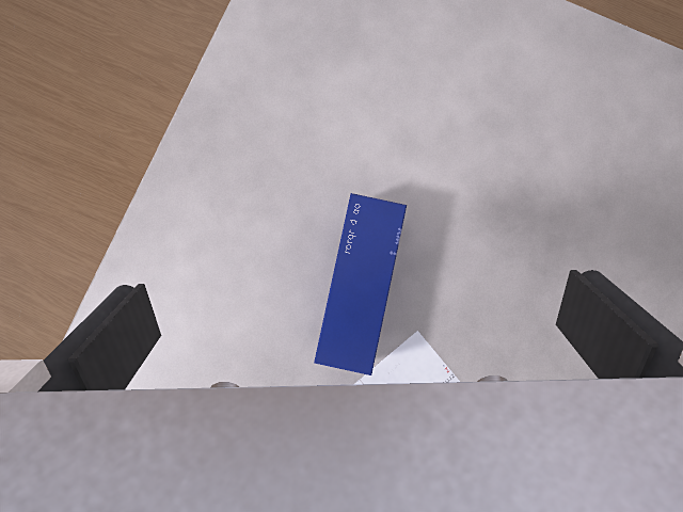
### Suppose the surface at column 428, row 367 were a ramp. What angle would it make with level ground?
Roughly 0°.

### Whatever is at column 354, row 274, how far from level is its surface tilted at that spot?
Roughly 0°.

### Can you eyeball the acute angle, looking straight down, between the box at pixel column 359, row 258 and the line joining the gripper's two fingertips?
Roughly 76°.

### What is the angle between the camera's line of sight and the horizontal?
Roughly 86°.

